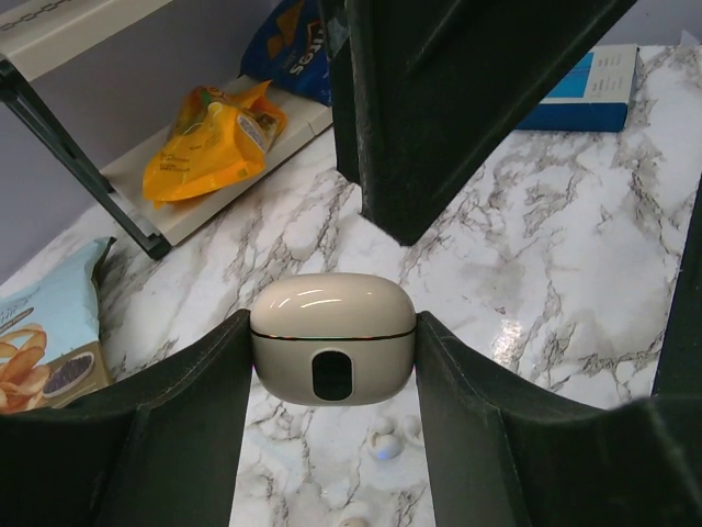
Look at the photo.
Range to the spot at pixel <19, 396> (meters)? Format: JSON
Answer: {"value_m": 0.370}
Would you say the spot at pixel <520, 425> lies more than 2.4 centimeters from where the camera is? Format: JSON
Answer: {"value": true}
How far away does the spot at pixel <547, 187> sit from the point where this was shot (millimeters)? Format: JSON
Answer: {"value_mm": 412}
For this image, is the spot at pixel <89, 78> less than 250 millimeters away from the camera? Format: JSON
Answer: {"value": false}
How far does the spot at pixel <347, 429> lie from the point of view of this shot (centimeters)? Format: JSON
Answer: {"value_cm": 31.6}
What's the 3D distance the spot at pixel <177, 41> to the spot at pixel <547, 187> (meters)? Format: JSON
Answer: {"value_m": 0.584}
